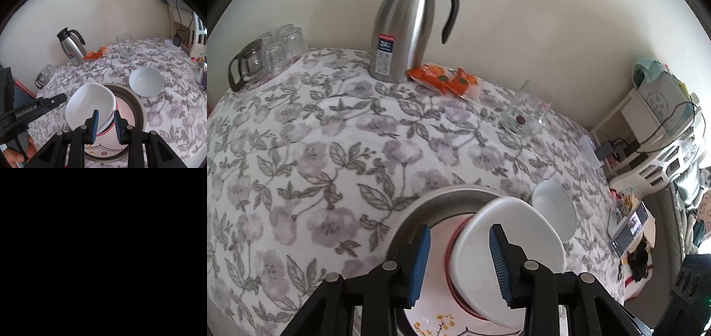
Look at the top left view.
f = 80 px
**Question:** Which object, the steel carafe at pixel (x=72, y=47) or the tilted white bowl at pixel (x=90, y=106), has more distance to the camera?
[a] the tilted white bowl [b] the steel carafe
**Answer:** b

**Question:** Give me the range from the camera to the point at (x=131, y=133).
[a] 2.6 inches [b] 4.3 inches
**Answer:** a

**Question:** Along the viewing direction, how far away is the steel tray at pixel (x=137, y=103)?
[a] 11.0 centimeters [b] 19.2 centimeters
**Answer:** b

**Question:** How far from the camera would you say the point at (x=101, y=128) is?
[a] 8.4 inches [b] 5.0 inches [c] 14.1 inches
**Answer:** b

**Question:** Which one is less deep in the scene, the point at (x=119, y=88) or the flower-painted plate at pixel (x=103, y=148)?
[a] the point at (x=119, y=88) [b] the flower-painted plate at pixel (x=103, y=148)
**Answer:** b

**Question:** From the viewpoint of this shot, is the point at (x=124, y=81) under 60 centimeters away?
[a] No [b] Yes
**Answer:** b

